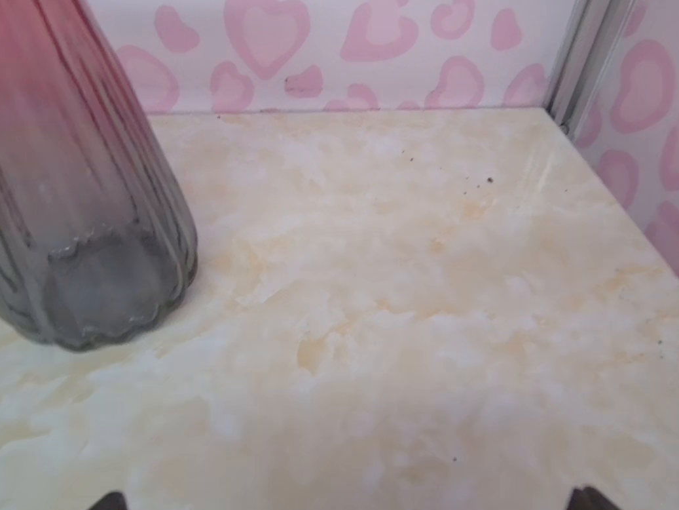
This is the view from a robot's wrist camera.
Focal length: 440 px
Find the distance between the point at x=335, y=353 and the camera. Report lengths in mm. A rough figure will do. Just the number. -> 236
Given the point at x=313, y=356 and the point at x=471, y=141, return the one farther from the camera. -> point at x=471, y=141
From the camera, how far is the point at x=399, y=145? Report lengths in mm. A rough figure will do. Just the number. -> 375
Work out how far the point at x=14, y=410 is from the camera's viewpoint. Report lengths in mm. A rough figure will do. Just the number. -> 210
What's the distance between the point at x=313, y=356 and the point at x=399, y=145? Report lengths in mm. A rough figure will do. Just the number. -> 207
How far from the camera would you say the point at x=637, y=496 is? Report lengths in mm. A rough figure will do. Just the number. -> 190
